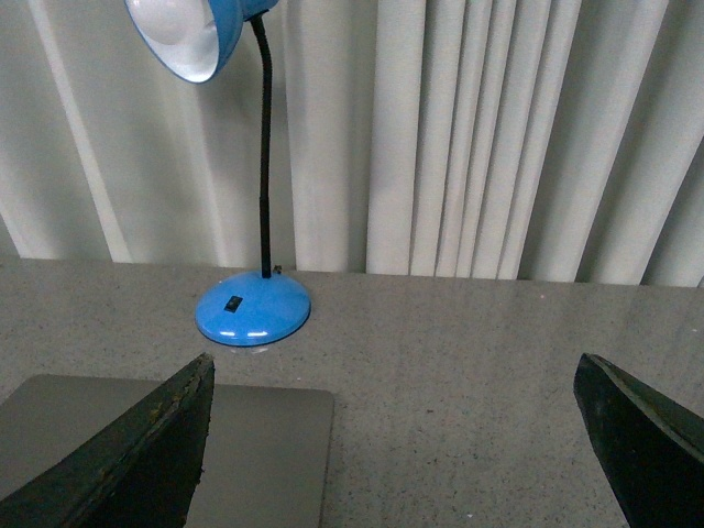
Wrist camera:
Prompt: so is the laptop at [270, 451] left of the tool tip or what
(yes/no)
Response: yes

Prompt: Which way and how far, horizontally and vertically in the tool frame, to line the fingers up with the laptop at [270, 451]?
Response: 3.1 inches to the left; 9.7 inches down

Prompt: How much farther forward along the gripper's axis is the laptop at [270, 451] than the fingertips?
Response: roughly 6.5 inches

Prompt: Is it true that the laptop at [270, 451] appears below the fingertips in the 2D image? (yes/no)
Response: yes

